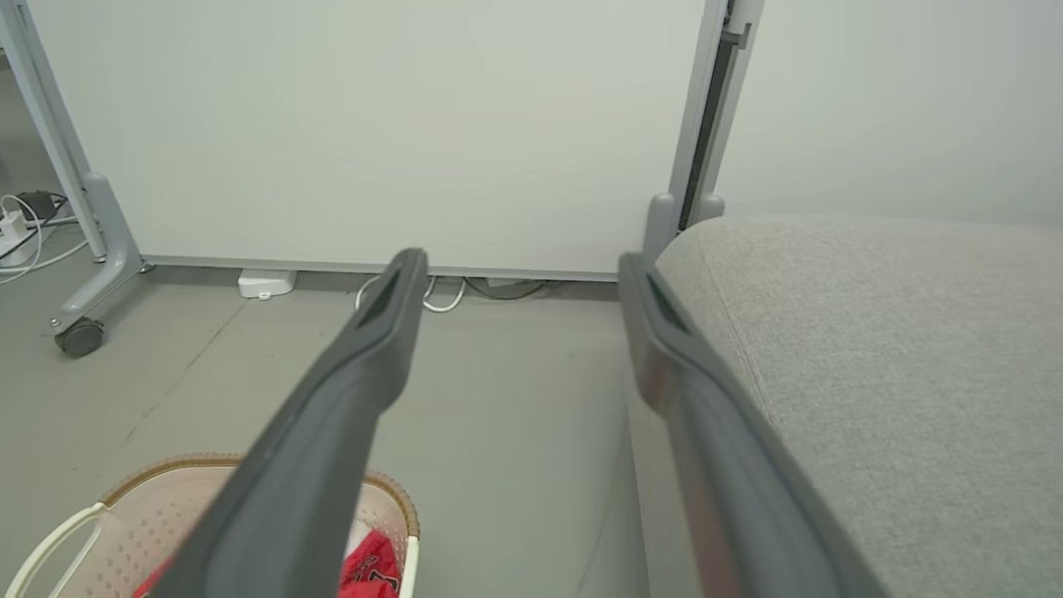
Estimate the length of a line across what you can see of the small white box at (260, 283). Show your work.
True span ≈ 9.9 cm
Endpoints: (238, 283), (293, 285)
Span in the image = √((293 - 238)² + (285 - 283)²) = 55 px
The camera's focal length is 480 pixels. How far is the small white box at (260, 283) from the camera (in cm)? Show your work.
Depth = focal length · true span / span in the image = 480 · 9.9 / 55 = 86.4 cm
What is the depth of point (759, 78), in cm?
67.3
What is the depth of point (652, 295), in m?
0.09
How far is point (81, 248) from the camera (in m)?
1.02
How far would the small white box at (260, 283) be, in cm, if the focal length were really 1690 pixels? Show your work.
Depth = focal length · true span / span in the image = 1690 · 9.9 / 55 = 304.2 cm
